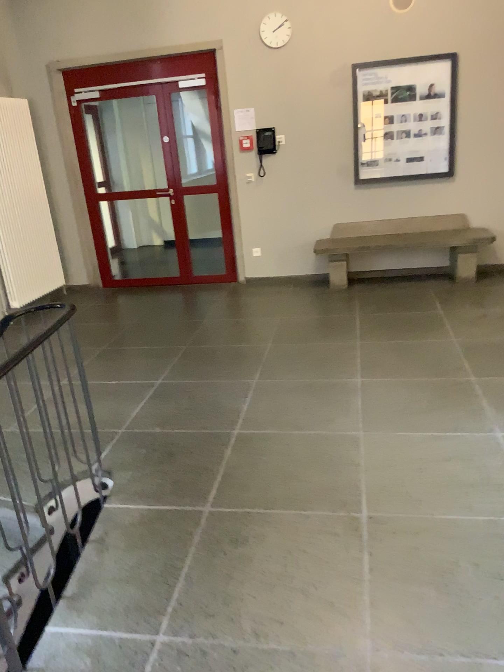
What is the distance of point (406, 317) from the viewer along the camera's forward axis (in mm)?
4527

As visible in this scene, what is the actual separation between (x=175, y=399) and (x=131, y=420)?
1.12 feet

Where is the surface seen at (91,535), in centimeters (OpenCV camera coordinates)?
(-68, 88, 238)

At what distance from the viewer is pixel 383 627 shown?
1.82 meters

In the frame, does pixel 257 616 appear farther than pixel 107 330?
No

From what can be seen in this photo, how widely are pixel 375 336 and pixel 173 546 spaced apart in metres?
2.47

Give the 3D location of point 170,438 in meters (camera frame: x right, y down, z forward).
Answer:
(-0.45, 0.61, 3.11)

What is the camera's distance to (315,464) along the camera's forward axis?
2.73m

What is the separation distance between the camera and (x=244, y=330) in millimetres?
4664

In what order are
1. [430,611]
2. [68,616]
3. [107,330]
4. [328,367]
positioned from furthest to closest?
[107,330] > [328,367] > [68,616] > [430,611]

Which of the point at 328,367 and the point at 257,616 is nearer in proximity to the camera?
the point at 257,616

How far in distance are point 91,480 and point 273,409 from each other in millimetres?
1262

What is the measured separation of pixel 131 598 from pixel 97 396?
6.03 feet

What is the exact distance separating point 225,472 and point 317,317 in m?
2.29

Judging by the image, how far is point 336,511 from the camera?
2.38 m

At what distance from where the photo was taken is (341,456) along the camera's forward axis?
2775 mm

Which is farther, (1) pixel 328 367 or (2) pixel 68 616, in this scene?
(1) pixel 328 367

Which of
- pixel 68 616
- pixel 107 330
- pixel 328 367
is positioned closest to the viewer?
pixel 68 616

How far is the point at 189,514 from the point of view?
246cm

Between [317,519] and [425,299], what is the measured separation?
9.95 feet

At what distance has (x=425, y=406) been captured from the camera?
3.17 m

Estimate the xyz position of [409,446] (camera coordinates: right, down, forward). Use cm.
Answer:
(80, 59, 281)

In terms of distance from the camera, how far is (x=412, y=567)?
2.04 metres
